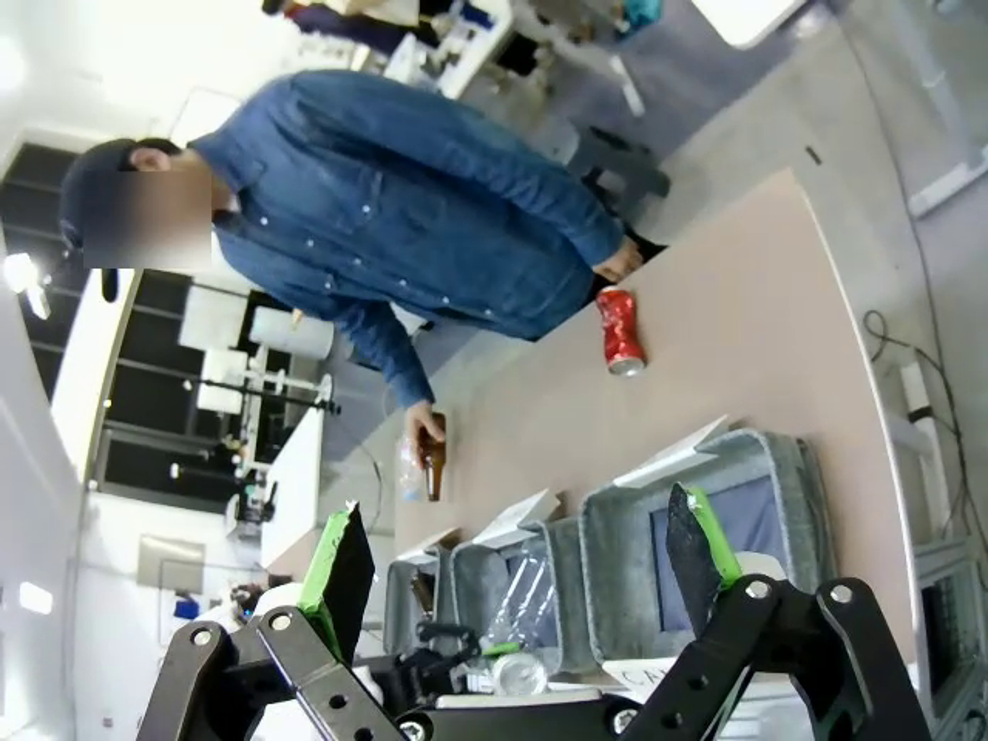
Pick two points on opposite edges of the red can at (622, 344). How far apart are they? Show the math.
Real size ≈ 13.3 cm
Endpoints: (612, 288), (629, 376)
Apparent size = sqrt((629 - 612)^2 + (376 - 288)^2) = 90 px
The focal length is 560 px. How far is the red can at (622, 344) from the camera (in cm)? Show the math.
Depth = focal length * real size / apparent size = 560 * 13.3 / 90 = 82.8 cm
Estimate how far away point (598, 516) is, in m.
0.700
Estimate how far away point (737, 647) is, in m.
0.082
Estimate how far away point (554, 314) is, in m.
1.058
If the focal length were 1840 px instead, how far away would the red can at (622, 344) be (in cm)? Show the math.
Depth = focal length * real size / apparent size = 1840 * 13.3 / 90 = 271.9 cm
